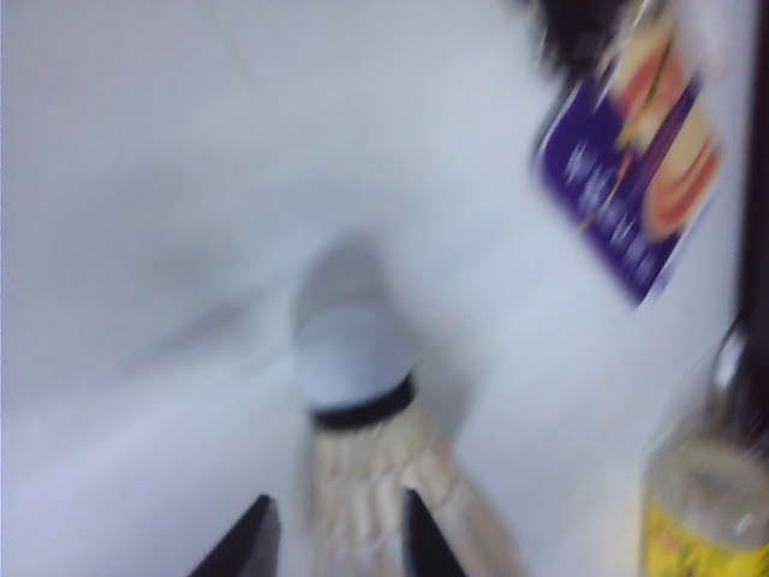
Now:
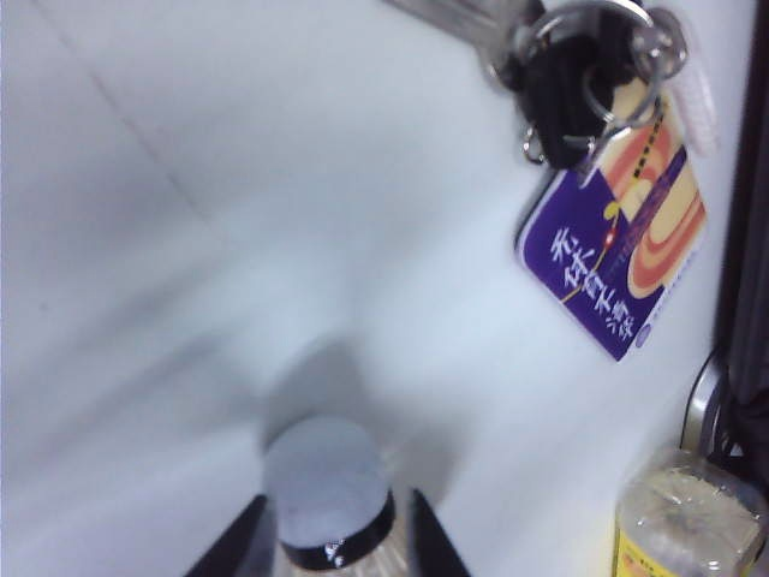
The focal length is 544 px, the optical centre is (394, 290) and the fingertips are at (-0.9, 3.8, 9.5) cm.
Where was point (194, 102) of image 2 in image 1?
out of view
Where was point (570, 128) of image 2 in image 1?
[587, 18]
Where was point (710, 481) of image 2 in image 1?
[735, 448]
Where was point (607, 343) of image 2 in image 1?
[625, 282]
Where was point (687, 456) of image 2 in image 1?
[712, 426]
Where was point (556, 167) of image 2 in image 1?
[573, 79]
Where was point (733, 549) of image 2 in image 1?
[760, 513]
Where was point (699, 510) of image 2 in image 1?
[724, 476]
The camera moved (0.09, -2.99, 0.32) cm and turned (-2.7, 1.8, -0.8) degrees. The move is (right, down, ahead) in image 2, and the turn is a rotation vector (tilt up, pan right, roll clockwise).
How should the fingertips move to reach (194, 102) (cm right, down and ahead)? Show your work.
In image 1: out of view, so can't triangulate
Estimated depth ≈ 8.4 cm
Right of the camera = (x − centre x) × depth ÷ focal length = (194 − 394) × 8.4 ÷ 544 = -3.1 cm
Down from the camera = (y − centre y) × depth ÷ focal length = (102 − 290) × 8.4 ÷ 544 = -2.9 cm
Offset = (right, down, depth) − fingertips = (-3.1, -2.9, 8.4) − (-0.9, 3.8, 9.5) = (-2.2, -6.7, -1.1) cm
Between the fingers? no
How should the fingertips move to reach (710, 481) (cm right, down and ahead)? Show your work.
In image 1: (735, 448)
Lens distortion: small
Without the rotation = (735, 448) rotated by (2.7, -1.8, 0.8) degrees = (706, 422)
Parallax in y = 422 − 481 = -59 px
Pixels from centre = 422 − 290 = 132 px
Depth = (focal length × move down − pixels from centre × move ahead) ÷ parallax = (544 × (-2.99) − 132 × 0.32) ÷ (-59) = (-1626.56 − 42.24) ÷ (-59) = -1668.8 ÷ (-59) = 28.3 cm
Right of the camera = (x − centre x) × depth ÷ focal length = (710 − 394) × 28.3 ÷ 544 = 16.4 cm
Down from the camera = (y − centre y) × depth ÷ focal length = (481 − 290) × 28.3 ÷ 544 = 9.9 cm
Offset = (right, down, depth) − fingertips = (16.4, 9.9, 28.3) − (-0.9, 3.8, 9.5) = (17.3, 6.1, 18.8) cm
Between the fingers? no
